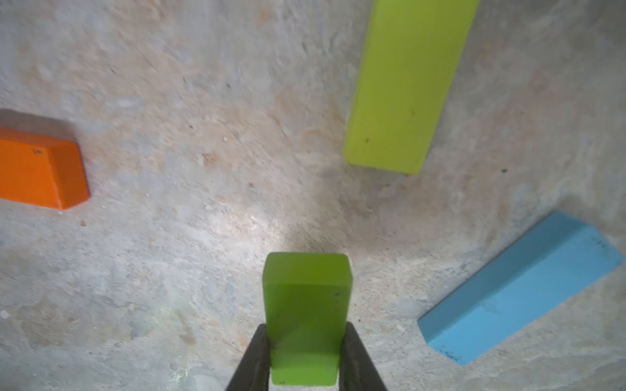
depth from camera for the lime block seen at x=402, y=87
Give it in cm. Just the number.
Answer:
7.8
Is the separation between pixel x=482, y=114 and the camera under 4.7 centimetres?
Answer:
no
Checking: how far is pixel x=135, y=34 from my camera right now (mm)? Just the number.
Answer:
90
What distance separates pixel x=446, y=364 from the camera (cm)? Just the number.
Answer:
14.8
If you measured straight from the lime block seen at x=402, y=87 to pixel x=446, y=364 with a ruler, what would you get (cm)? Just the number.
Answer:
16.8
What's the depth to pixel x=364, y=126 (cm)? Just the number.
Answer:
8.3
